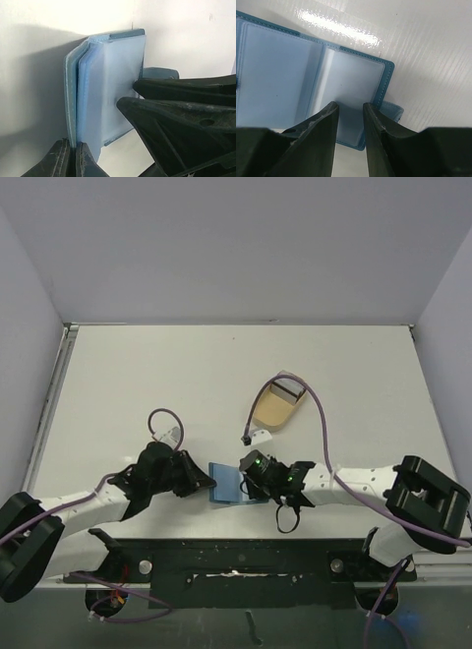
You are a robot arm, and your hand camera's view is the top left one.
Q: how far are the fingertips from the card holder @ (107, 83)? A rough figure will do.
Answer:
0.08 m.
